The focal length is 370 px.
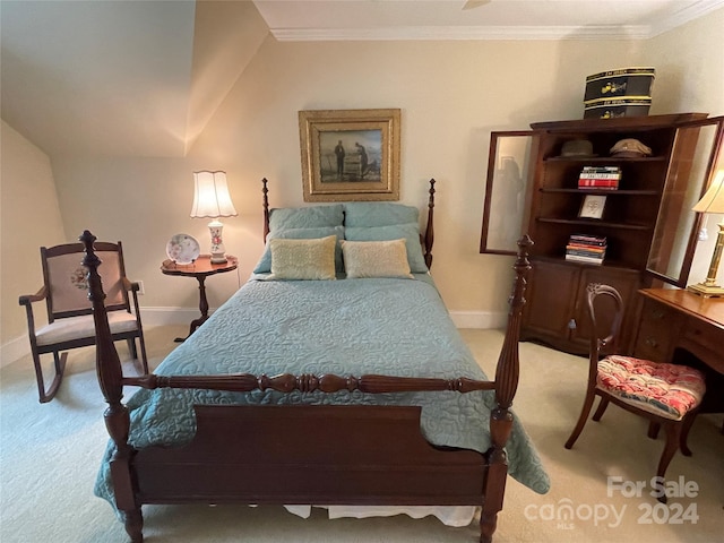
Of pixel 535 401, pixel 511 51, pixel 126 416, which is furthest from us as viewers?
pixel 511 51

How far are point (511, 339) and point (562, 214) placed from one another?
2191mm

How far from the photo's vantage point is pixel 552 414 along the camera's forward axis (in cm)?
219

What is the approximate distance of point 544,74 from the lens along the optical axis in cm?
285

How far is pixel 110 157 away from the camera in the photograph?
10.3ft

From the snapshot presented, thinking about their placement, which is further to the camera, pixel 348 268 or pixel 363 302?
pixel 348 268

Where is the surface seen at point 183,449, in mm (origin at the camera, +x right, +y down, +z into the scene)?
(-638, 638, 1315)

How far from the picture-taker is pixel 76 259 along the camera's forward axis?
252cm

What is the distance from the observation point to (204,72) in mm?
2494

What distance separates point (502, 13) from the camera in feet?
8.20

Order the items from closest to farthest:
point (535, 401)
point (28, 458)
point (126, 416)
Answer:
1. point (126, 416)
2. point (28, 458)
3. point (535, 401)

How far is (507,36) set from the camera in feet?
9.14

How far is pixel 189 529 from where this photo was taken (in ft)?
4.86

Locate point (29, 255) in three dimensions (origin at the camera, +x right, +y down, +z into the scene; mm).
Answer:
(-2670, -132, 2955)

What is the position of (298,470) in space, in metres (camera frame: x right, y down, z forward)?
(-0.23, 0.73, 1.35)

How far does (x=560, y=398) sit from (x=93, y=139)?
12.9ft

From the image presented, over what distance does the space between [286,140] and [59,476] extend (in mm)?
2587

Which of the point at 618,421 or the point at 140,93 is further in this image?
the point at 140,93

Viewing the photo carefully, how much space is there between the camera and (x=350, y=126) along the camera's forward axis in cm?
298

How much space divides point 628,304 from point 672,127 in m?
1.19

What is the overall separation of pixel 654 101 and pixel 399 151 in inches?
73.5

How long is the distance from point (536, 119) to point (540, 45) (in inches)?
20.7

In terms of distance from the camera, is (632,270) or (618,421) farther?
(632,270)
